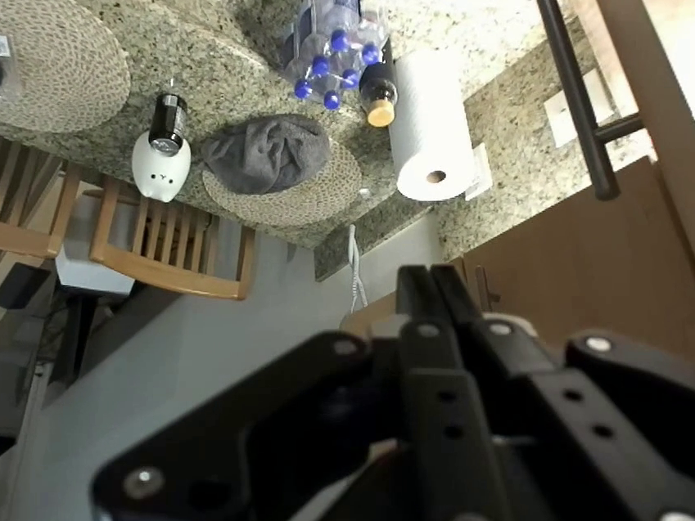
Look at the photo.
nearer item, pixel (x=214, y=309) vs the speckled counter seen at (x=191, y=45)	the speckled counter seen at (x=191, y=45)
the dark bottle seen at (x=378, y=79) depth estimate	110cm
farther one between the paper roll seen at (x=435, y=119) and pixel (x=636, y=480)	the paper roll seen at (x=435, y=119)
less depth (pixel (x=204, y=22) vs pixel (x=225, y=334))	pixel (x=204, y=22)
camera-nearest of pixel (x=29, y=476) and pixel (x=212, y=515)	pixel (x=212, y=515)
depth to pixel (x=48, y=350)	310cm
d(the speckled counter seen at (x=191, y=45), the dark bottle seen at (x=378, y=79))	35cm
real distance pixel (x=636, y=480) to the paper roll seen at (x=435, y=119)	113cm
